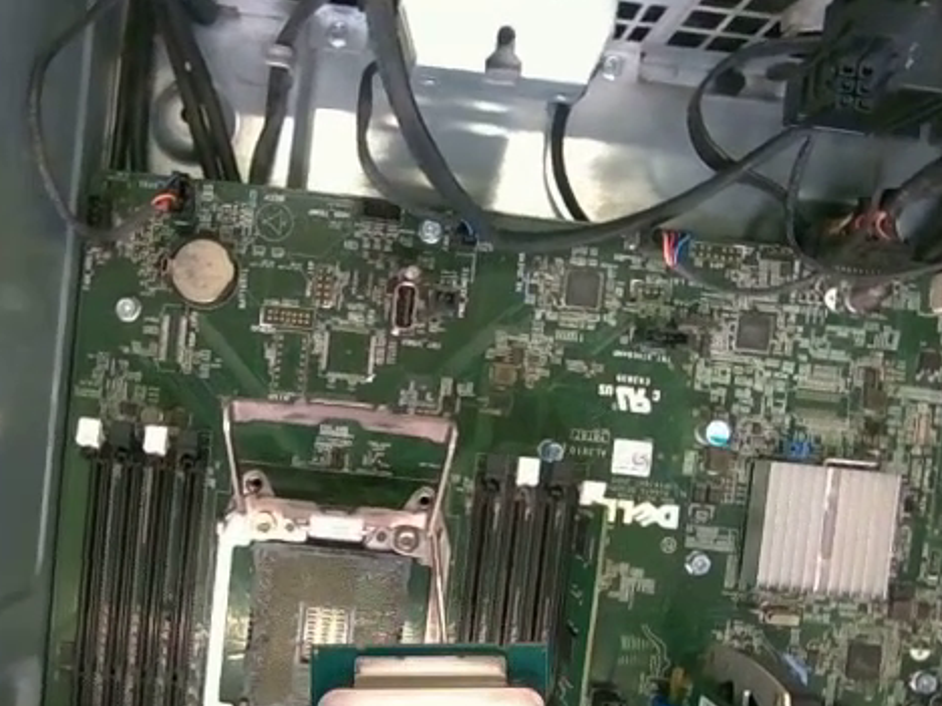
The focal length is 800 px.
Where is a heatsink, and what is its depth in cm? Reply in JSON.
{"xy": [820, 519], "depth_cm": 25.7}
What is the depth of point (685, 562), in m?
0.268
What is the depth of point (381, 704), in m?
0.142
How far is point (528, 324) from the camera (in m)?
0.264
